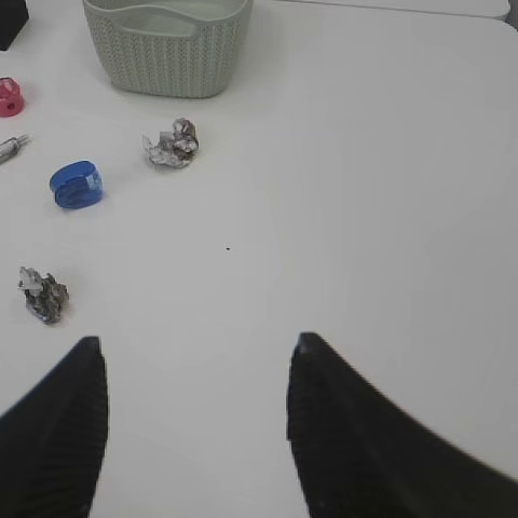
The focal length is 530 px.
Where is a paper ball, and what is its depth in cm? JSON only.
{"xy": [44, 295], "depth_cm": 36.9}
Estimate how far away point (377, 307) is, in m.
0.388
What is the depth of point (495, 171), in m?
0.473
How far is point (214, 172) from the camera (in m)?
0.473
